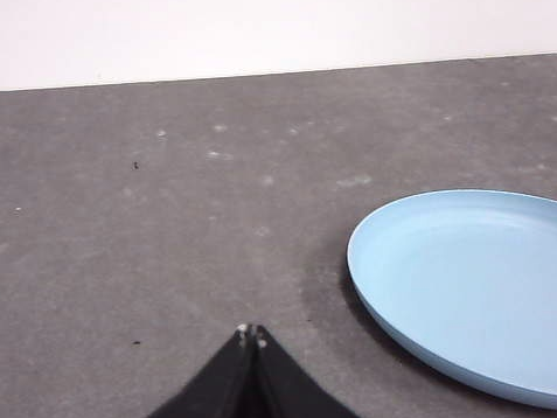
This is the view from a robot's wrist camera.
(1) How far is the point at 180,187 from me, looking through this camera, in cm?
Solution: ~46.7 cm.
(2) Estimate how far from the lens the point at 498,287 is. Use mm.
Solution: ~339 mm.
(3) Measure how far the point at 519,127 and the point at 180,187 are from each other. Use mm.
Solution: ~376 mm.
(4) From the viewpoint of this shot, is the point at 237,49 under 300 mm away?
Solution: Nope.
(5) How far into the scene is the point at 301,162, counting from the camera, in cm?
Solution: ~51.5 cm.
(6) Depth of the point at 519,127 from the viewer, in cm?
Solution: ~59.6 cm.
